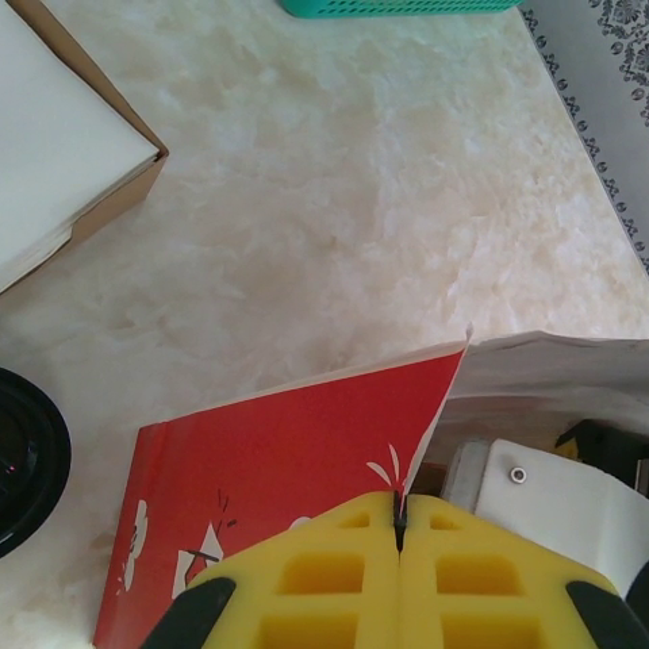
[request] How far past the fingertips, in the pointing direction, is the black round lid at pixel x=22, y=453? Measure in cm.
[reply] Estimated 12.4 cm.
[request] Lateral offset direction of the black round lid at pixel x=22, y=453 relative to the TCP: left or right?
[reply] Looks like left.
